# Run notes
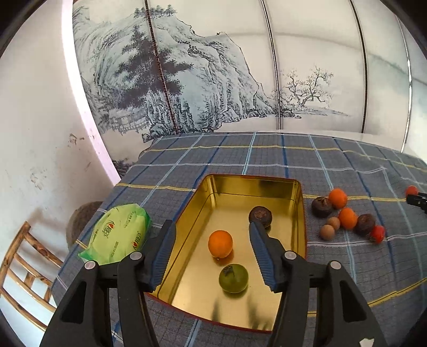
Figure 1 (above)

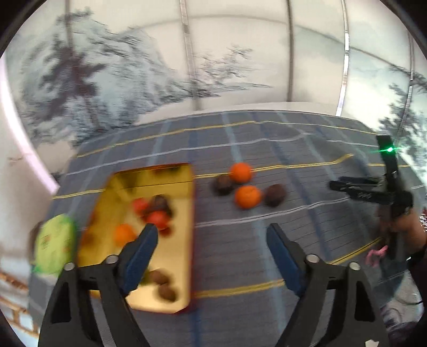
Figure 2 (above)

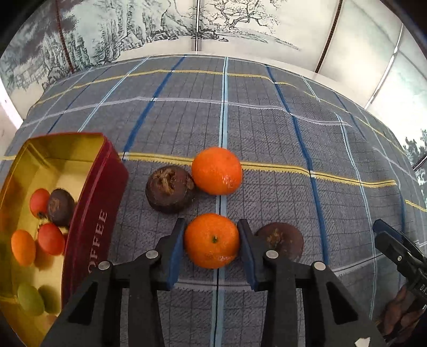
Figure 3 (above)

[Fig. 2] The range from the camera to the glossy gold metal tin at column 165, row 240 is 23.6 centimetres.
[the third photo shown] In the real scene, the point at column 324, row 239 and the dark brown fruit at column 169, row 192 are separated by 14.8 centimetres, point to point.
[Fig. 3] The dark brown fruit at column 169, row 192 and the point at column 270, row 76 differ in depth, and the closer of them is the dark brown fruit at column 169, row 192.
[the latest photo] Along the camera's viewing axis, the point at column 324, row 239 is 12.6 centimetres out.
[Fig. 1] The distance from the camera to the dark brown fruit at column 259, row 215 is 24.6 centimetres.
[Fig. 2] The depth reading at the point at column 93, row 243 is 20.8 centimetres.
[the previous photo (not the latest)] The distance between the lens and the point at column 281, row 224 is 23.5 centimetres.
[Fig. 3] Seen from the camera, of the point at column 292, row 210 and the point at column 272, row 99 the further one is the point at column 272, row 99.
